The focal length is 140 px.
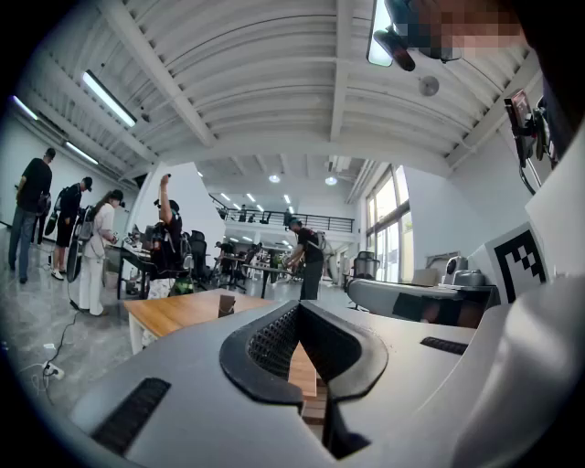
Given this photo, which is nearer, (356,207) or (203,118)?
(203,118)

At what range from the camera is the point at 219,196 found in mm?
7953

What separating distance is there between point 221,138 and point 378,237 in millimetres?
5361

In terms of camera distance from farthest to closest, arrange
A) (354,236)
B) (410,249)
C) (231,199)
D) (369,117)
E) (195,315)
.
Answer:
1. (231,199)
2. (354,236)
3. (410,249)
4. (369,117)
5. (195,315)

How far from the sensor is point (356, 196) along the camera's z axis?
637.8 centimetres

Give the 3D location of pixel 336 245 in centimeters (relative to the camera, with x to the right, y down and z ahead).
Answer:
(207.1, 63.3, 670.7)

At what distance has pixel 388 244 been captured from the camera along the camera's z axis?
12.715 ft

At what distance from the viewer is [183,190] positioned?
3.15 meters

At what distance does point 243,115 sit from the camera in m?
1.44

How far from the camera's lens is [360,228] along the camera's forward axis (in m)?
5.86

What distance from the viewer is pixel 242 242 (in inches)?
281.47

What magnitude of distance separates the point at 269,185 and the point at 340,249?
511.6 centimetres

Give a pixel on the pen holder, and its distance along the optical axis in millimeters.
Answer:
(226, 306), 660 millimeters

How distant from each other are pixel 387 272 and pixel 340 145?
12.632ft

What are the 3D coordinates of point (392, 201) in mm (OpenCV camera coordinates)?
(3120, -1004, 3848)

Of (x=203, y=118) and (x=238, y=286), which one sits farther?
(x=238, y=286)

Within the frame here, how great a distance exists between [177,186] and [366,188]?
6.77 metres

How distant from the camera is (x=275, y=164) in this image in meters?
6.71
